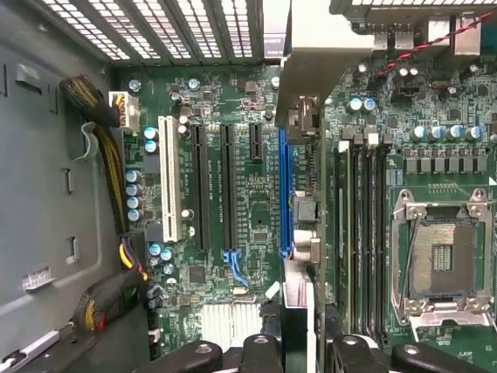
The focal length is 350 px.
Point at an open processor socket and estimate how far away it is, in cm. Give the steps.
Position in the image: (441, 259)
Edges: (390, 260), (490, 260)
Size in the image = 490 - 390 = 100 px
Physical size: about 7.7 cm
Distance = focal length * physical size / size in the image = 350 * 7.7 / 100 = 26.9 cm
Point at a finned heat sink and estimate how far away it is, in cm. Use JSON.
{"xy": [224, 318], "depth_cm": 24.9}
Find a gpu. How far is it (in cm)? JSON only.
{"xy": [297, 323], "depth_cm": 12.0}
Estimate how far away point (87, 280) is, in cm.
20.6
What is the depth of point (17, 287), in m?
0.150
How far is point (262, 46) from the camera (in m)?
0.214
